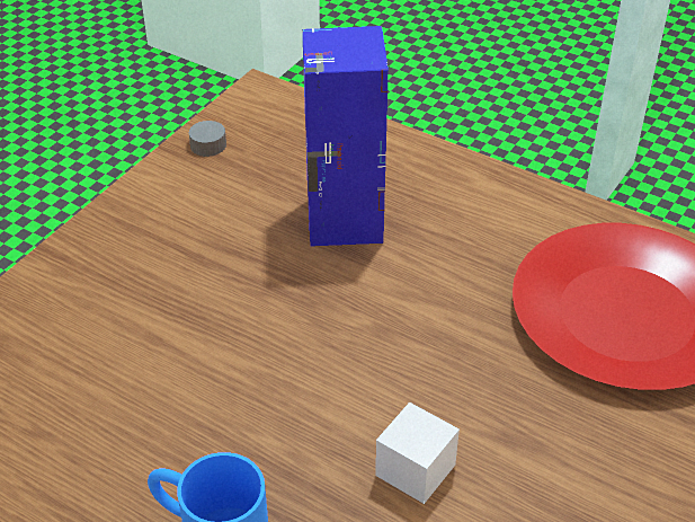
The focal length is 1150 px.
the cap at (207, 138) z distance from camera: 129 centimeters.
the spot at (478, 345) distance to camera: 109 centimeters.
distance camera to the mug at (219, 500): 94 centimeters.
the plate at (632, 306) depth from viewpoint: 112 centimeters.
the spot at (313, 485) z distance from camera: 98 centimeters.
the box at (346, 133) distance from lens: 109 centimeters.
camera range to the spot at (380, 188): 114 centimeters.
